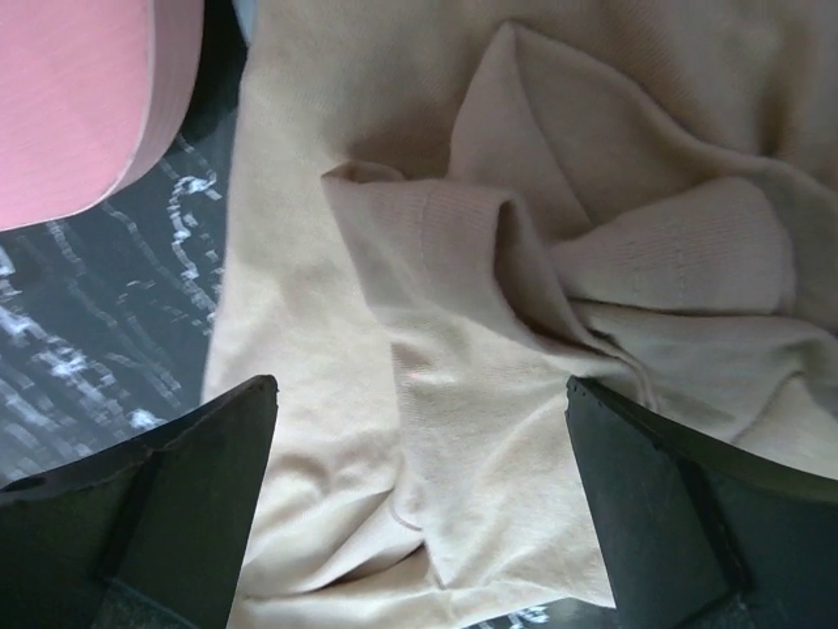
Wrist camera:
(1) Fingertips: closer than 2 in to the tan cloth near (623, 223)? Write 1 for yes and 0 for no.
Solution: 0
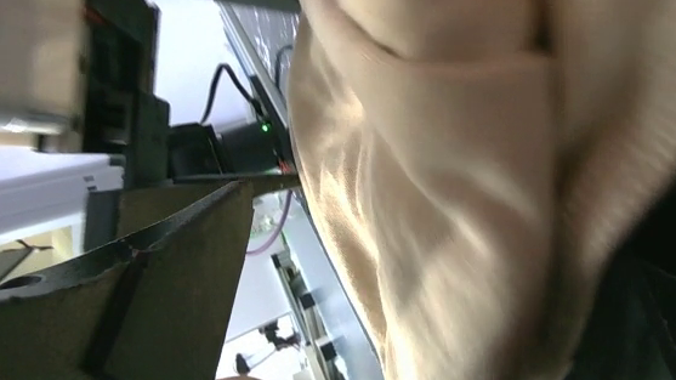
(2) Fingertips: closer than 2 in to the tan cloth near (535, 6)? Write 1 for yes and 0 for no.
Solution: 0
